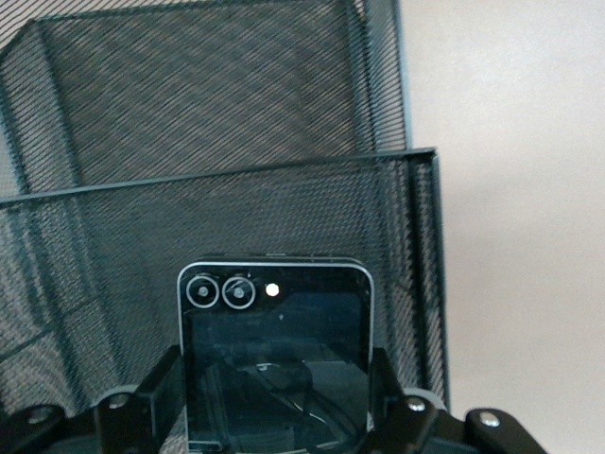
Q: I want the one farther from the camera, the point at (418, 288) or the small squarish black phone at (274, 349).
A: the point at (418, 288)
Q: How far is it from the small squarish black phone at (274, 349) over to the point at (27, 360)?
A: 0.229 meters
Q: Estimate the distance from the camera to the point at (27, 360).
A: 0.263 meters
